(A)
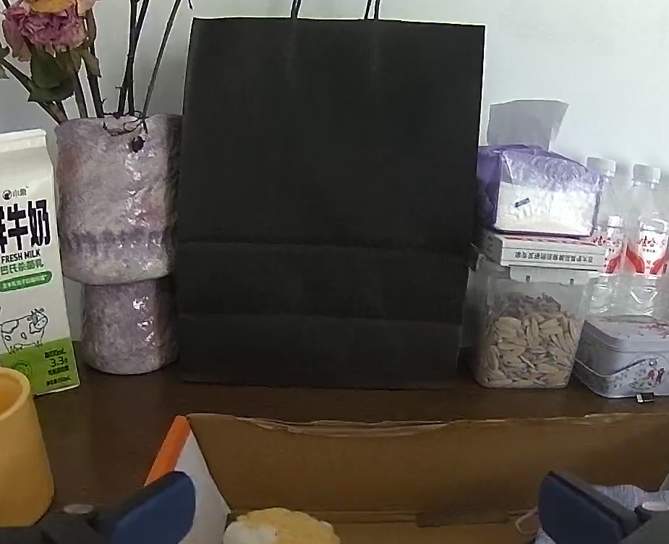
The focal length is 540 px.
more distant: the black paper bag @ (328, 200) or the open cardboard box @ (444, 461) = the black paper bag
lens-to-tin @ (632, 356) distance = 46cm
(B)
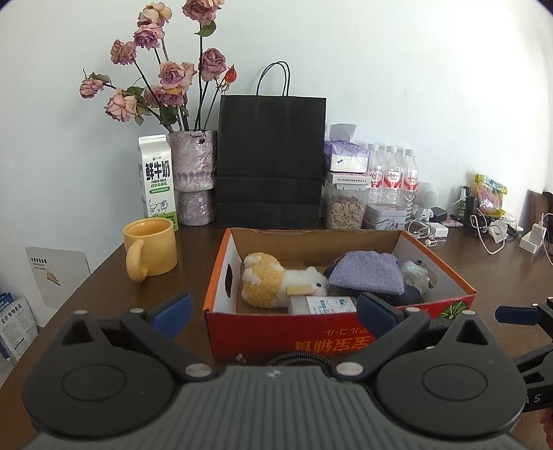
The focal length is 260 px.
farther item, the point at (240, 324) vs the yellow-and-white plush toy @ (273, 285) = the yellow-and-white plush toy @ (273, 285)
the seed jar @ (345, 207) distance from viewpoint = 63cm
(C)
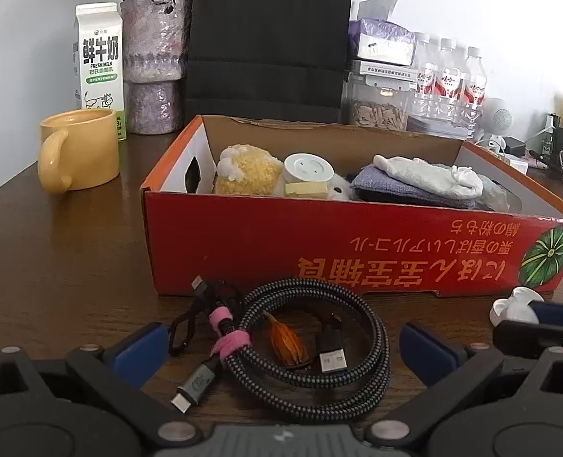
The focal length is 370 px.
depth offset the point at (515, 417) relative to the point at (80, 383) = -2cm
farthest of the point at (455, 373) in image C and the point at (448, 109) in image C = the point at (448, 109) in image C
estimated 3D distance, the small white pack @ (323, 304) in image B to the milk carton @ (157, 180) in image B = 46cm
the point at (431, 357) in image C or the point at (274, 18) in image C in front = the point at (431, 357) in image C
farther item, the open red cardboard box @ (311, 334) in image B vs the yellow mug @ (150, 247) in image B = the yellow mug
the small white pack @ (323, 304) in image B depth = 29cm
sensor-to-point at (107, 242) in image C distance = 27cm
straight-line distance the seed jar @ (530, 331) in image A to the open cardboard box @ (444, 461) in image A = 22cm
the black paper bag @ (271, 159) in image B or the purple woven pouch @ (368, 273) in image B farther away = the black paper bag
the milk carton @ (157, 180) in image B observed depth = 54cm
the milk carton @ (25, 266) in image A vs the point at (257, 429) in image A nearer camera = the point at (257, 429) in image A
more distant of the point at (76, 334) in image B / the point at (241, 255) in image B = the point at (241, 255) in image B
